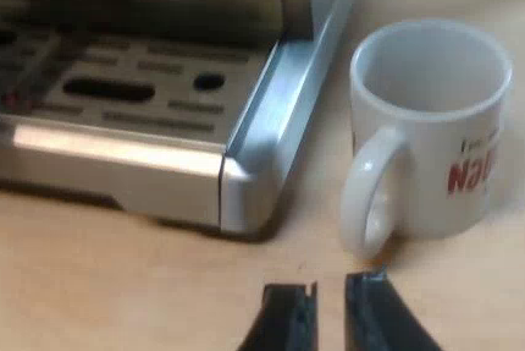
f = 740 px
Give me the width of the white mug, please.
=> about 7.3 cm
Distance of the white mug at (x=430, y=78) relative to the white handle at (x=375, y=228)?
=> about 9.5 cm
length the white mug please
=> about 11.8 cm
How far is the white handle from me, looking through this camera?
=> about 39.0 cm
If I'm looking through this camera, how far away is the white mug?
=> about 42.4 cm
